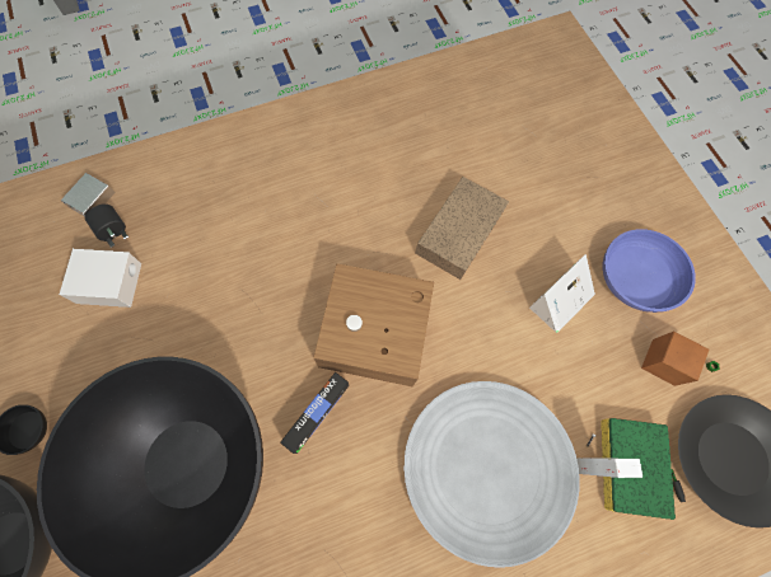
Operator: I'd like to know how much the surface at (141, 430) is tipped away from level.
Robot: 42°
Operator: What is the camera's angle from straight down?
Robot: 21°
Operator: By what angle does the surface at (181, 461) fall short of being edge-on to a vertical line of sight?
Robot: 90°
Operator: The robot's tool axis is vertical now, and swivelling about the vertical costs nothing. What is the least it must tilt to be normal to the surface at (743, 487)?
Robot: 0°
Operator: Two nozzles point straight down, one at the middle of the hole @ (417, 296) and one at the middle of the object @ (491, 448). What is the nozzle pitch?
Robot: 224 mm
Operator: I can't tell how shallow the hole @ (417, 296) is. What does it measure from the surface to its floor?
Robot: 5 mm
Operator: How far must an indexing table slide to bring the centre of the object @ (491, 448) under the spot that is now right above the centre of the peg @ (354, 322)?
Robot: 238 mm
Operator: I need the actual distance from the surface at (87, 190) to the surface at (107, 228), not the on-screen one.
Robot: 82 mm
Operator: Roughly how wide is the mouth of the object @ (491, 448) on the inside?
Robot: 209 mm
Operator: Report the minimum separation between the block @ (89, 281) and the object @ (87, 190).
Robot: 65 mm
